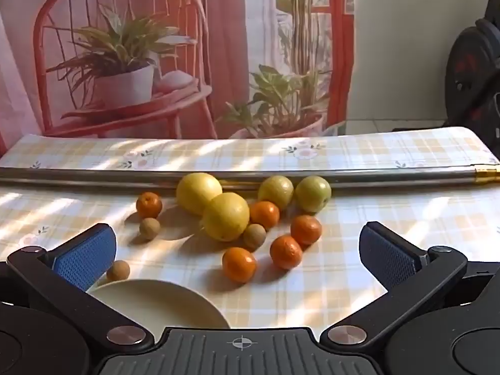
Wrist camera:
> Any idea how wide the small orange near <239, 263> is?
I'd estimate 0.038 m.
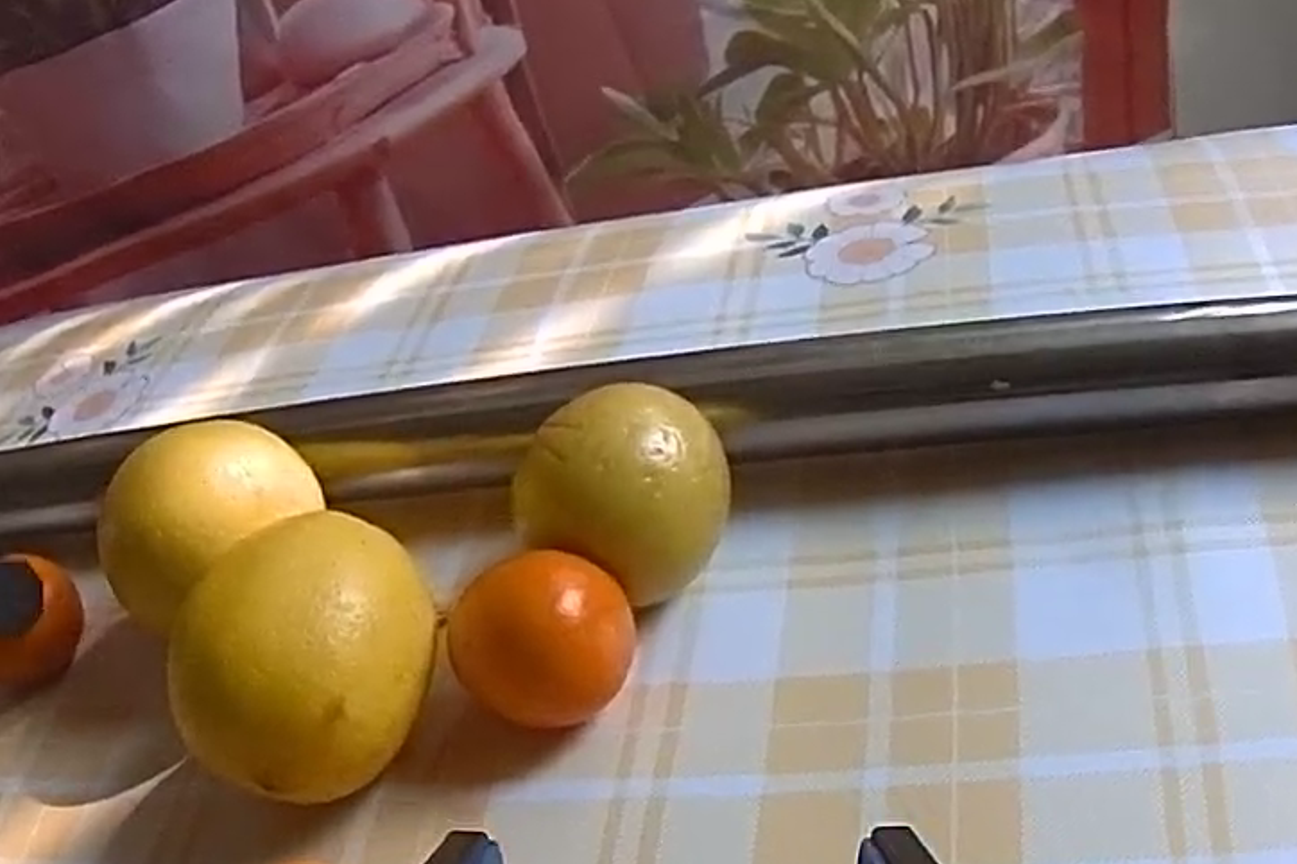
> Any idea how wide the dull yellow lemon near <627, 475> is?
I'd estimate 0.043 m.
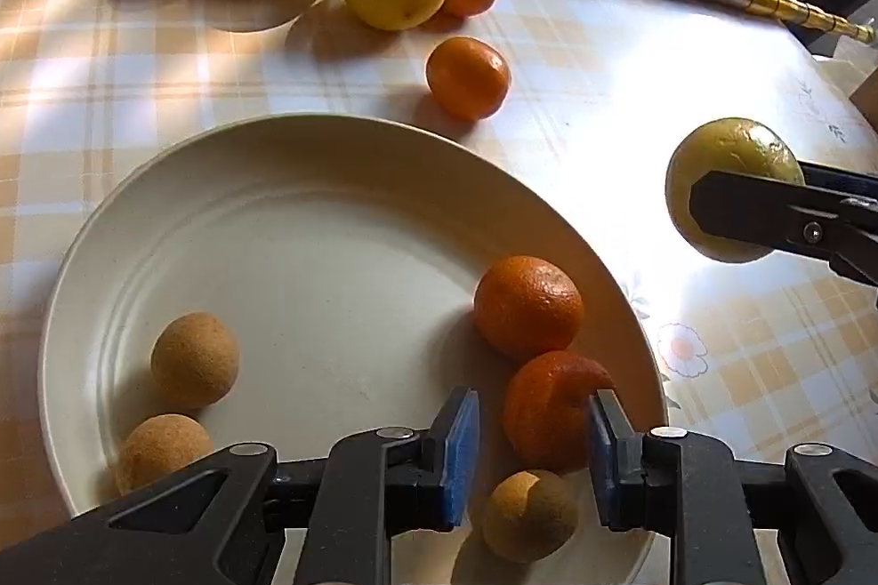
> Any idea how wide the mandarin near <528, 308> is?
I'd estimate 0.036 m.
